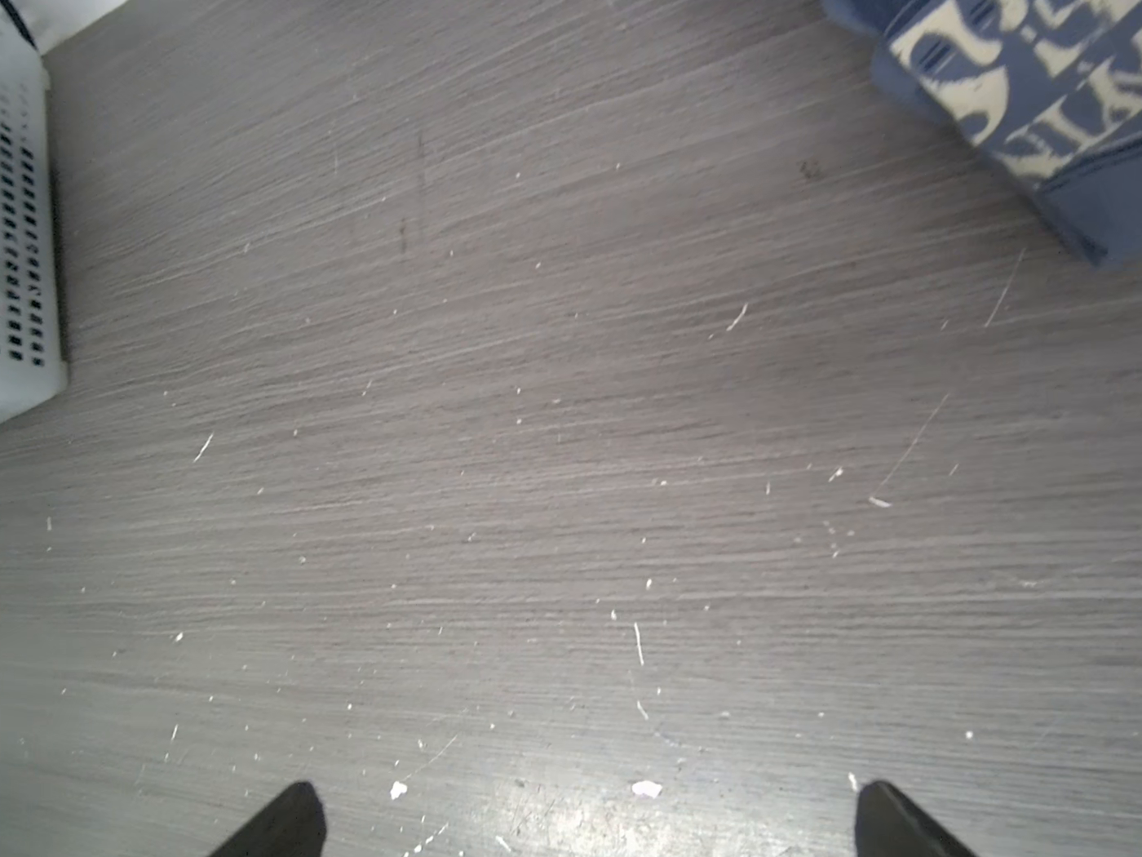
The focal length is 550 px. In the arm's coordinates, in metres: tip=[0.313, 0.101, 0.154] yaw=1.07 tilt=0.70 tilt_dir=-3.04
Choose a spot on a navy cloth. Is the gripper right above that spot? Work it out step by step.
Navy cloth: pixel (1130, 107)
Spot straight below the gripper: (748, 655)
Error right in the image ≈ 0.119 m
Error up in the image ≈ 0.156 m
Image right, in the arm's axes = (cos(yaw), sin(yaw)) = (cos(1.07), sin(1.07)) = (0.480, 0.877)
Image up, in the arm's axes = (-sin(yaw), cos(yaw)) = (-0.877, 0.480)
Move = error right × image right + error up × image up = 0.119 × (0.480, 0.877) + 0.156 × (-0.877, 0.480) = (-0.080, 0.179) m
New position = tip + move = (0.313, 0.101) + (-0.080, 0.179) = (0.233, 0.280) m
Length of the move = √((-0.080)² + 0.179²) = 0.196 m
Lined up (within 0.02 m)? 0.196 ≥ 0.02, so no
